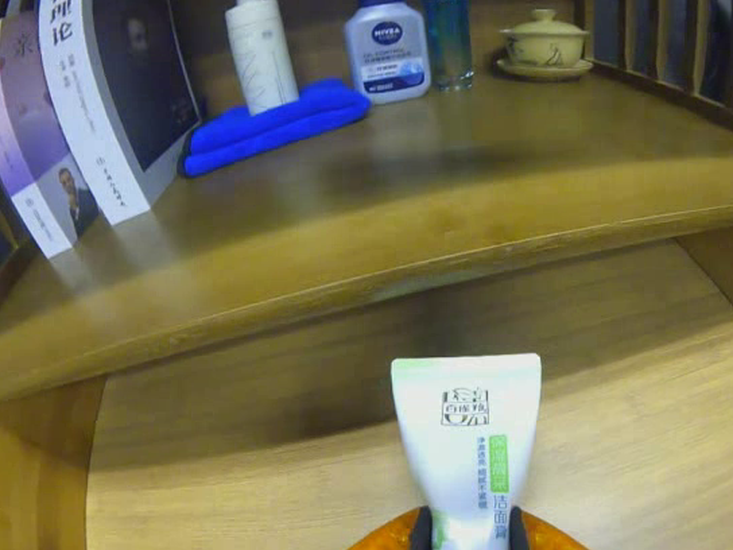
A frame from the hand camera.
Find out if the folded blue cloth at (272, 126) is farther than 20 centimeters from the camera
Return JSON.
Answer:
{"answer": true}
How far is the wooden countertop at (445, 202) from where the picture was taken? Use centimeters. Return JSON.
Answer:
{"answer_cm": 18.2}
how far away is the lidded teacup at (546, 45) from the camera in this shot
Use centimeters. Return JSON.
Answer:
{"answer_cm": 31.1}
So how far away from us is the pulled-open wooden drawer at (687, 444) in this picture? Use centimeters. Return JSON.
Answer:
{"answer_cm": 15.4}
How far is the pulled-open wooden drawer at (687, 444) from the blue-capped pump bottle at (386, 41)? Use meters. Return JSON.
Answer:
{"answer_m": 0.362}
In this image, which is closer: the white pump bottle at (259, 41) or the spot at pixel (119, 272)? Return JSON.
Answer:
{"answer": "spot at pixel (119, 272)"}
